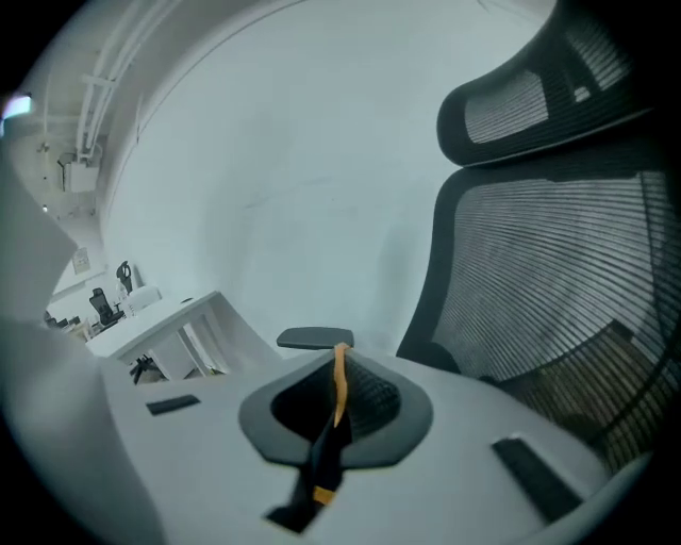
Is the distance from the camera to the spot at pixel (482, 246) greater than the distance to the spot at pixel (376, 200)?
no
For this image, determine the depth of the spot at pixel (218, 163). Report lengths in centimeters. No need to be exact. Say it as you would aloud.
forty-eight centimetres
Next, the distance between the spot at pixel (376, 200) and the spot at pixel (218, 163). Report lengths in centimeters. No need to be exact. Say it as you would aloud.
sixty-three centimetres
Find the real distance, not the image one, between the spot at pixel (475, 323) and the spot at pixel (247, 323). Report lengths in centimeters. No need to be exact. Say it as you would aloud.
eighty-three centimetres
What distance separates the spot at pixel (355, 321) from the camera in centimeters? No need to be exact. Say it as you would aloud.
fifty-six centimetres
Depth reading at the spot at pixel (247, 323) in centimeters? No need to be exact. Say it as you would aloud.
sixty-eight centimetres
I want to know how far the spot at pixel (241, 367) is from the camera. Report lengths in centimeters. No need to be exact. Say it as you would aloud.
seventy-six centimetres
